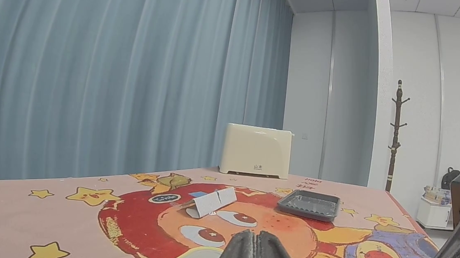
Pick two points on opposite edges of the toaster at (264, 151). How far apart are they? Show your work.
Physical size ≈ 21.9 cm
Opposite edges: (223, 147), (290, 155)
Size in the image = √((290 − 223)² + (155 − 147)²) = 67 px
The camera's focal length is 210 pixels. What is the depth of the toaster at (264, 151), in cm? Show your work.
Depth = focal length × physical size / size in the image = 210 × 21.9 / 67 = 68.6 cm
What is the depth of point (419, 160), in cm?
213.1
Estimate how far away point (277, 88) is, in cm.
267.0
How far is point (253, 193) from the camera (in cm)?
46.7
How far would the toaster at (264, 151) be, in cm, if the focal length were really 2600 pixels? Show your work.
Depth = focal length × physical size / size in the image = 2600 × 21.9 / 67 = 849.9 cm
